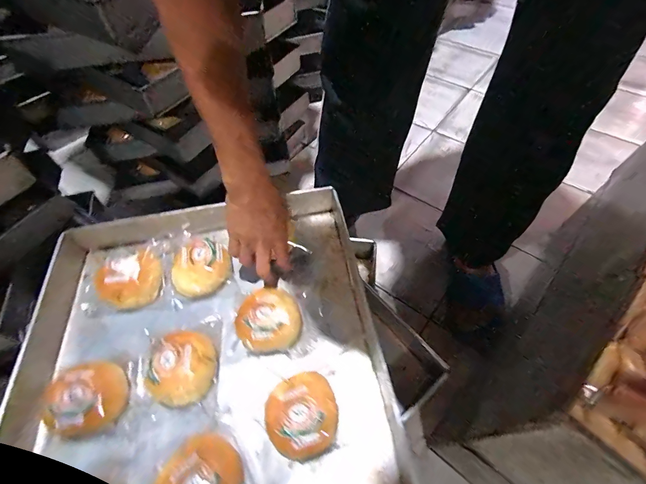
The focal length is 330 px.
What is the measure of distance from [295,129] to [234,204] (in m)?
0.690

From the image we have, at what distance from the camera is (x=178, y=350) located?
426 millimetres

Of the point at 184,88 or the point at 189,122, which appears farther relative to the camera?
the point at 189,122

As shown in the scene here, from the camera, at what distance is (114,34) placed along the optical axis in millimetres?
509

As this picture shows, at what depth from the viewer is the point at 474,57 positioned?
137.2cm

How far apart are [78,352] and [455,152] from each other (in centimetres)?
107.1

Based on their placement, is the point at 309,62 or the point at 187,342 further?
the point at 309,62

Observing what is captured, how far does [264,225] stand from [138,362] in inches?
10.32

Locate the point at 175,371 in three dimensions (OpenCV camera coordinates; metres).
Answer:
(-0.188, 0.165, 0.415)

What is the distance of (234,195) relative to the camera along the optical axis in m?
0.426

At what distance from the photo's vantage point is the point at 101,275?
0.512 m

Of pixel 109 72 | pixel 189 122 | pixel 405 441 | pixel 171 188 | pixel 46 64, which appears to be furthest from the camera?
pixel 171 188

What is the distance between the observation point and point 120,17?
0.493 metres

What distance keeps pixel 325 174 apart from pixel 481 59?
3.623 ft

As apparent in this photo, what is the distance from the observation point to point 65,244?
538 millimetres

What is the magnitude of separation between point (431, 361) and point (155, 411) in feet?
1.270

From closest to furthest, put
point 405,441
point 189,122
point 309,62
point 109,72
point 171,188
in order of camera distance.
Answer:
1. point 405,441
2. point 109,72
3. point 189,122
4. point 171,188
5. point 309,62

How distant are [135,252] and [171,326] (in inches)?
5.49

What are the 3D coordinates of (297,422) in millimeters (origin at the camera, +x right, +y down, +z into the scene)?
(-29, 208, 375)

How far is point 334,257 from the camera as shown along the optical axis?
549 millimetres

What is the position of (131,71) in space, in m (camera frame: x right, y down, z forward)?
(-0.385, -0.344, 0.658)

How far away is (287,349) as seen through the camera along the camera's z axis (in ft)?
1.529
